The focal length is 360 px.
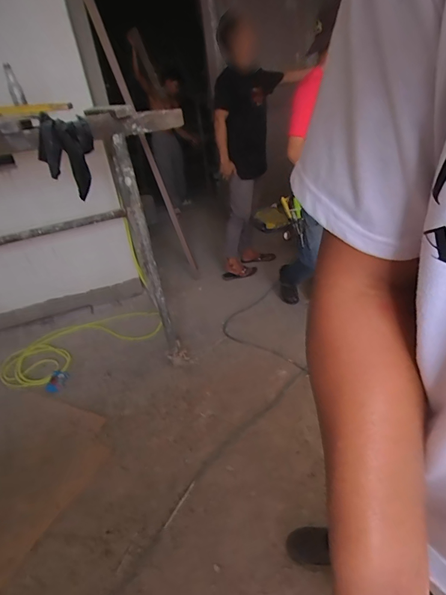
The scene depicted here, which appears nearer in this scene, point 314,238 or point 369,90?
point 369,90

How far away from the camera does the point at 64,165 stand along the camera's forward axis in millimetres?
1327

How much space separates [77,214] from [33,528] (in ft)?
5.115

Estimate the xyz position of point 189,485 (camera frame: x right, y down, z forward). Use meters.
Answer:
(-0.127, 0.707, 1.334)

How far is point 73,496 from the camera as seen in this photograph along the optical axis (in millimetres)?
1324

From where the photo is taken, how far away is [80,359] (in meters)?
1.988

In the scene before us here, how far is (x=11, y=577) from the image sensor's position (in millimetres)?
1128

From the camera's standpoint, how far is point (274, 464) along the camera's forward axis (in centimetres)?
137.7

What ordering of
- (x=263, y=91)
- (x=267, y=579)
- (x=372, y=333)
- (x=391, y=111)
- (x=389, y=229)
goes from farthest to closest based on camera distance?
(x=263, y=91) > (x=267, y=579) > (x=372, y=333) > (x=389, y=229) > (x=391, y=111)

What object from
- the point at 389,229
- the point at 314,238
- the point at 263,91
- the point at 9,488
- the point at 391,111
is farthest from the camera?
the point at 263,91

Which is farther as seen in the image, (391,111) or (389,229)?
(389,229)

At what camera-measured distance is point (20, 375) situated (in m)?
1.866

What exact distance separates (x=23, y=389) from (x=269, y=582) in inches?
54.18

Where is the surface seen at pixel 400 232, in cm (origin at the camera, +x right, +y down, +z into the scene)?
(11.4, -4.2, 22.8)

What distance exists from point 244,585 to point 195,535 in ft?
0.691

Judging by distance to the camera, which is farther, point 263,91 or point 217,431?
point 263,91

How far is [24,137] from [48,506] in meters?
1.310

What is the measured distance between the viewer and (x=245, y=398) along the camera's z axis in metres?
1.699

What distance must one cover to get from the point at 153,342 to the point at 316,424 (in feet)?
3.496

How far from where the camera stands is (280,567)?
1.090m

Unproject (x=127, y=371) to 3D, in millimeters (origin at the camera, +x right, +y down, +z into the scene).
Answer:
(-516, 396, 1914)

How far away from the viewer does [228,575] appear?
108.0cm

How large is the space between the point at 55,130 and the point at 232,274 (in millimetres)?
1663
